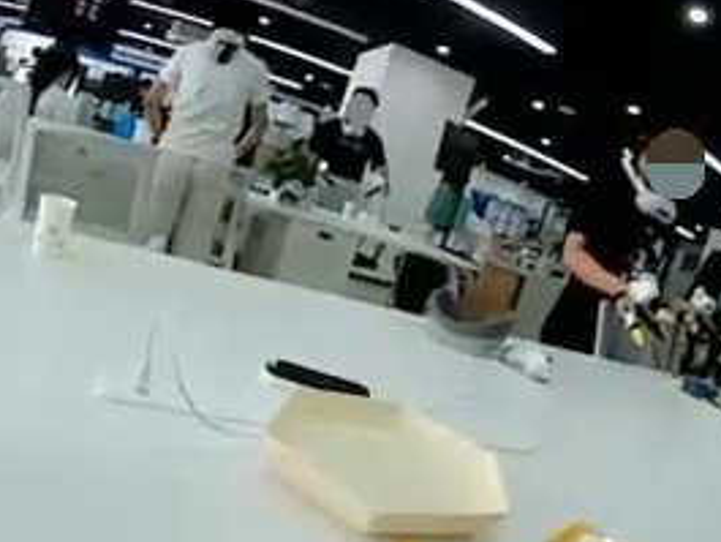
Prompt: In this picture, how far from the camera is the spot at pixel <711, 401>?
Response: The depth is 1.35 metres.

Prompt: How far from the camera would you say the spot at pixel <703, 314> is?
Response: The camera is 1.58 metres from the spot at pixel <703, 314>.

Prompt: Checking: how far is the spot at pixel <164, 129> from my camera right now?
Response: Looks like 2.34 metres.

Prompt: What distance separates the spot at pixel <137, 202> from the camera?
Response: Close to 1.71 metres.

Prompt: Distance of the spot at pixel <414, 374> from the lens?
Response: It's 0.81 metres away.

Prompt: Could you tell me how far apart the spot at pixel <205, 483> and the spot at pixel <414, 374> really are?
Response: Somewhere around 0.47 metres.

